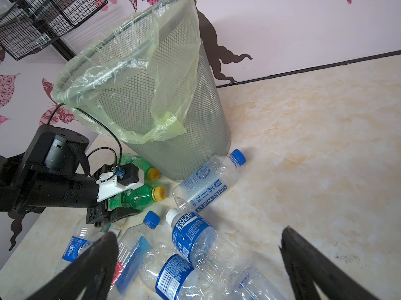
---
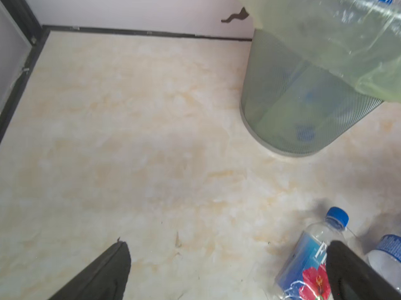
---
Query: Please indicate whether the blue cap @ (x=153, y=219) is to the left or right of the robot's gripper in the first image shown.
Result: left
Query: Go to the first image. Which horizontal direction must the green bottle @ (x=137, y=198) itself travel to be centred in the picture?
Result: right
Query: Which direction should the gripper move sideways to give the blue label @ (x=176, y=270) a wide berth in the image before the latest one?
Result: right
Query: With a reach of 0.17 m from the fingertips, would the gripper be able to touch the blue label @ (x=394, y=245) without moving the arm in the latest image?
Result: Nope.
